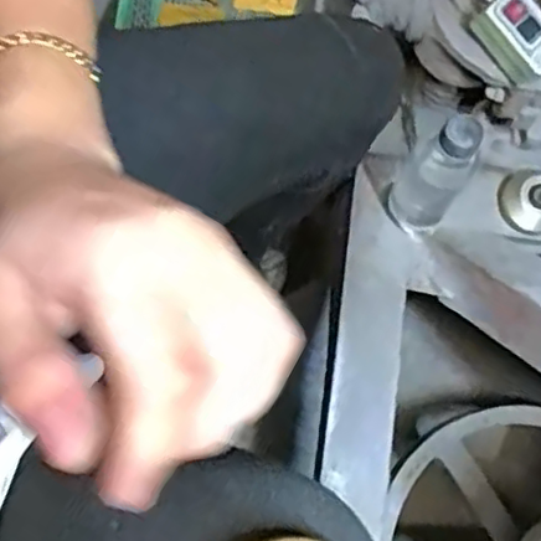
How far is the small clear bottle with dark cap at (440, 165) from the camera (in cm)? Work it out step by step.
Edge pixels: (475, 117), (397, 223)
True span ≈ 10.9 cm
Apparent span = sqrt((475 - 397)^2 + (223 - 117)^2) = 132 px
Focal length ≈ 770 px
Distance = focal length * true span / apparent span = 770 * 10.9 / 132 = 63.6 cm
